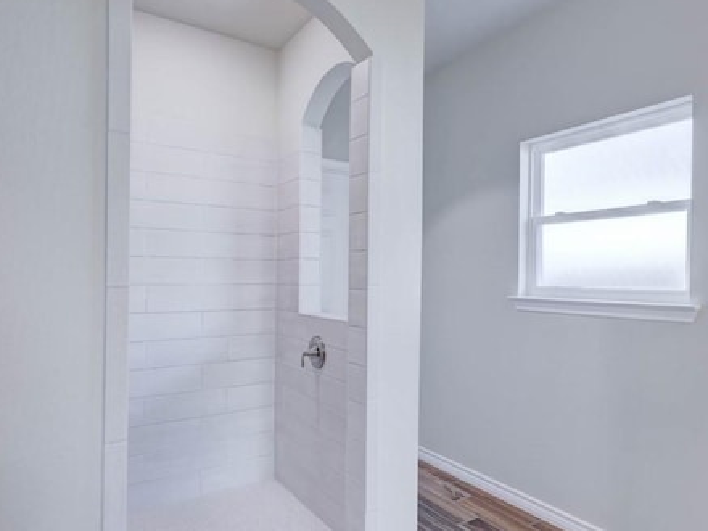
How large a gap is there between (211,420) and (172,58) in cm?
196

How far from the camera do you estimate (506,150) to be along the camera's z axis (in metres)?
2.74

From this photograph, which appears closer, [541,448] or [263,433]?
[541,448]

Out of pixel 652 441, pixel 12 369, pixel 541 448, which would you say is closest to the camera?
pixel 12 369

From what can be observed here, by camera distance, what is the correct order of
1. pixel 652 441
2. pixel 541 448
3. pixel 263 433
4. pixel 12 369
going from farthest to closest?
pixel 263 433 > pixel 541 448 > pixel 652 441 > pixel 12 369

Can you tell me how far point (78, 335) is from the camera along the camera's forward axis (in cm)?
131

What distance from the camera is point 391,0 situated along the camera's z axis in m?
1.89

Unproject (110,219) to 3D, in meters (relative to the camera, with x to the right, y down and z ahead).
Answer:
(-0.64, -0.12, 1.35)

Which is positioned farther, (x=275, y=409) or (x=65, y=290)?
(x=275, y=409)

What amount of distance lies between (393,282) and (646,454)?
1.32 metres

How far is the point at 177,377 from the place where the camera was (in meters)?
2.69

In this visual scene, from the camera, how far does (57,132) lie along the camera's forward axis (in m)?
1.31

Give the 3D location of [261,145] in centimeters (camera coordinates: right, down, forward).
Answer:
(-54, -70, 296)

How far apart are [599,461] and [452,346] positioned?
108 centimetres

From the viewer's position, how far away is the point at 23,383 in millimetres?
1254

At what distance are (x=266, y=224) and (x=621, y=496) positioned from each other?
7.48 ft

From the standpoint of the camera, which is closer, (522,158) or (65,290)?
(65,290)

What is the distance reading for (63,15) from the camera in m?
1.32

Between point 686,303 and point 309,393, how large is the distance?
68.9 inches

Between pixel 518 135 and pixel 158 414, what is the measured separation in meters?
2.42

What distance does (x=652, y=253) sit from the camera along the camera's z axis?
2.11 meters

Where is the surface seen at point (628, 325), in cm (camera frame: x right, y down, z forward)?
(120, 26, 210)

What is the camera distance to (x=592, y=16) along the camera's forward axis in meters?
2.29
